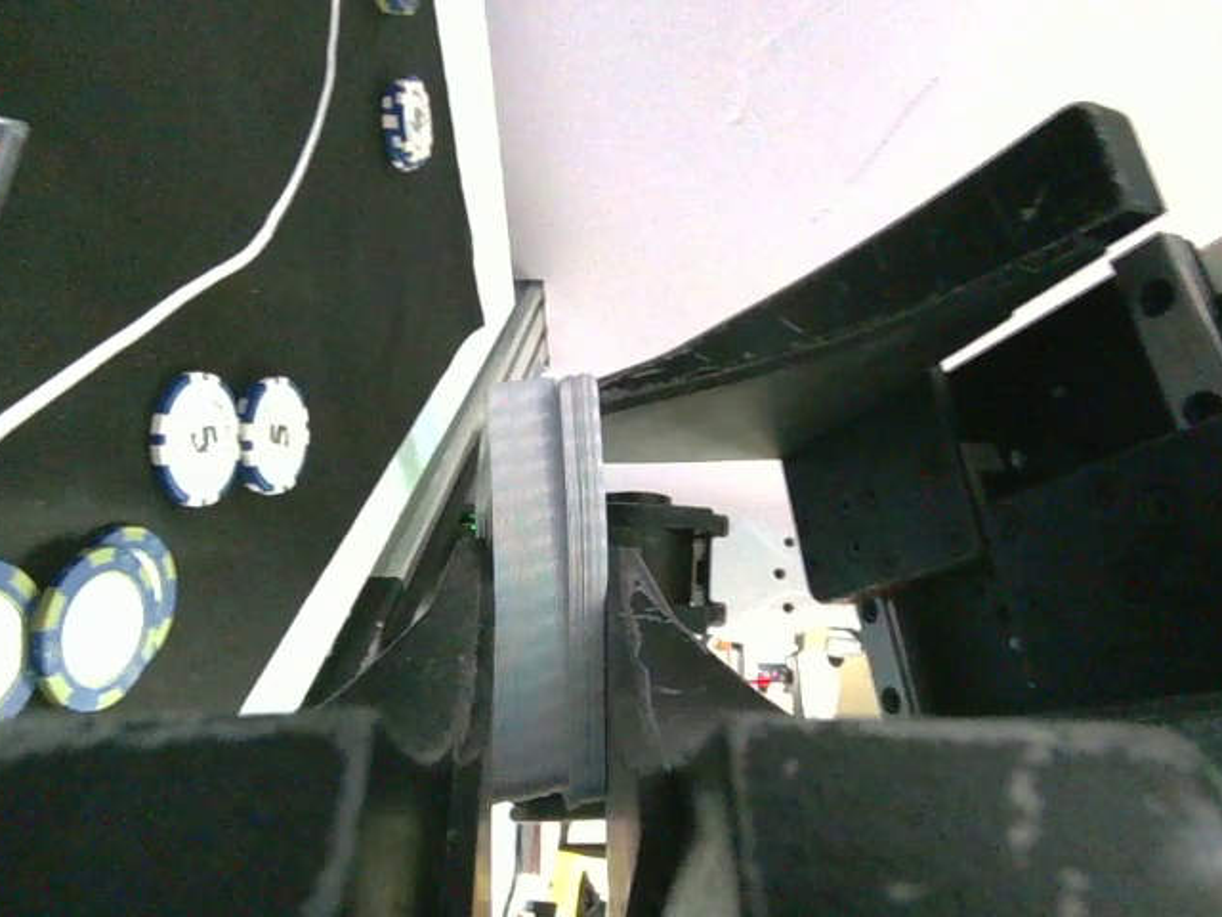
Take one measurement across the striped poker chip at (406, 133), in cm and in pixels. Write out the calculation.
Physical span ≈ 4.1 cm
Edges: (406, 77), (406, 170)
Span in the image = 170 - 77 = 93 px
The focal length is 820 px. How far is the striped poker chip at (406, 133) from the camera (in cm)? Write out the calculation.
Depth = focal length · physical span / span in the image = 820 · 4.1 / 93 = 36.2 cm
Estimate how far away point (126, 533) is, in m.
0.213
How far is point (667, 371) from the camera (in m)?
0.154
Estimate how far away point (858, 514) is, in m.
0.180
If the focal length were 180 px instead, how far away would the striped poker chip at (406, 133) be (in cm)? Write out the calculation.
Depth = focal length · physical span / span in the image = 180 · 4.1 / 93 = 7.9 cm
